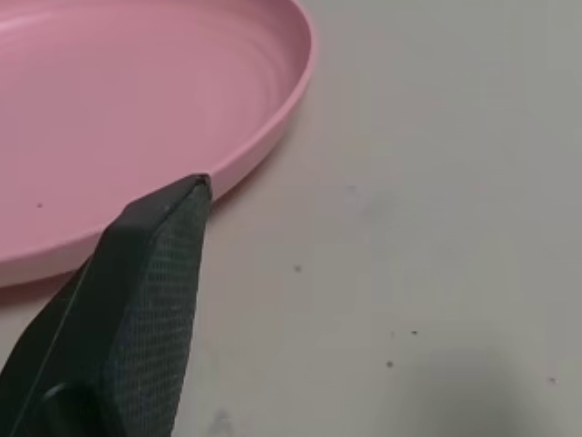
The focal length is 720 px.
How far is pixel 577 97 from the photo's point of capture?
24.3 cm

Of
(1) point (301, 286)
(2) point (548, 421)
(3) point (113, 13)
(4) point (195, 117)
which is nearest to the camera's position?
(2) point (548, 421)

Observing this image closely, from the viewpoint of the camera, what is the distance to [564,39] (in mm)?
272

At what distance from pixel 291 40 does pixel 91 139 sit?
0.263 feet

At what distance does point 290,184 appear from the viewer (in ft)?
0.741

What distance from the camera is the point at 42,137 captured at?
0.256 meters

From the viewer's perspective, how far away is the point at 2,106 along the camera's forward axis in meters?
0.275

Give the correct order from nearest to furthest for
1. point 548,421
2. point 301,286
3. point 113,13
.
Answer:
point 548,421 → point 301,286 → point 113,13

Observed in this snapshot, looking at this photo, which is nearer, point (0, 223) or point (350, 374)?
point (350, 374)

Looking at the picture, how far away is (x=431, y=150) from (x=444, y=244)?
4.4 cm

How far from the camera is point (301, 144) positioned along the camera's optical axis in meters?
0.241

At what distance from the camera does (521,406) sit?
15.8 cm

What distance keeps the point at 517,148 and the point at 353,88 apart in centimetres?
6.8

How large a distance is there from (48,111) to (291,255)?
0.397 ft

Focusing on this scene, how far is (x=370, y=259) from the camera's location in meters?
0.197

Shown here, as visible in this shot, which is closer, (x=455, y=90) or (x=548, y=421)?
(x=548, y=421)

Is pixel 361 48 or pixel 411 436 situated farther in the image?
pixel 361 48

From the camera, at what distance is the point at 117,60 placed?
0.290 m

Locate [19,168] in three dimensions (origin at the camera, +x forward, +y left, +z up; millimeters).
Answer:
(244, 89, 17)

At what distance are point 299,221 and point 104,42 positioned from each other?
0.141m

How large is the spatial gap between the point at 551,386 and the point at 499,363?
13 mm

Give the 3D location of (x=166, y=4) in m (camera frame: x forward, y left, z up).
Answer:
(0.314, 0.054, 0.094)

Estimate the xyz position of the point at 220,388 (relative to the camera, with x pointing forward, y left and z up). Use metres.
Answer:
(0.172, 0.016, -0.039)
